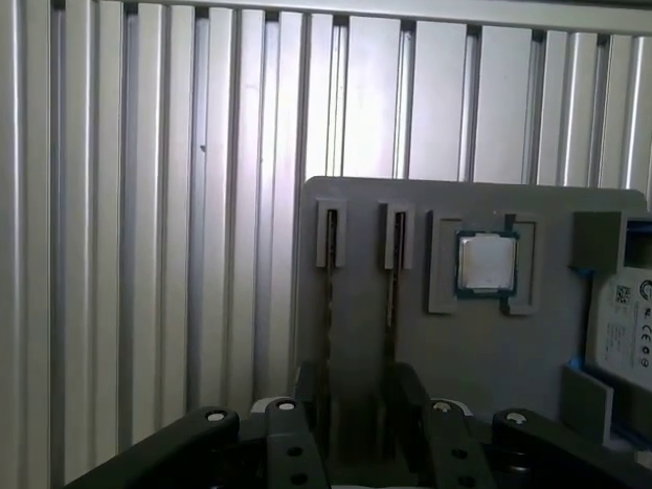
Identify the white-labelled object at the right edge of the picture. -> A hard drive
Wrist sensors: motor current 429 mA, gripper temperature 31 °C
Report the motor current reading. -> 429 mA
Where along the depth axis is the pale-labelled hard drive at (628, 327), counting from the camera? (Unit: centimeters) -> 21.1 centimetres
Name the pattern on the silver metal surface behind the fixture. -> Parallel vertical ridges and grooves
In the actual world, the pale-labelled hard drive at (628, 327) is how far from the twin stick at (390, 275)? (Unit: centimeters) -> 12.5 centimetres
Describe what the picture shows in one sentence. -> A black gripper reaches toward a grey fixture holding computer parts, including a square processor chip, on a ridged silver metal surface.
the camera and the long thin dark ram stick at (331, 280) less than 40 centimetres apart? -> yes
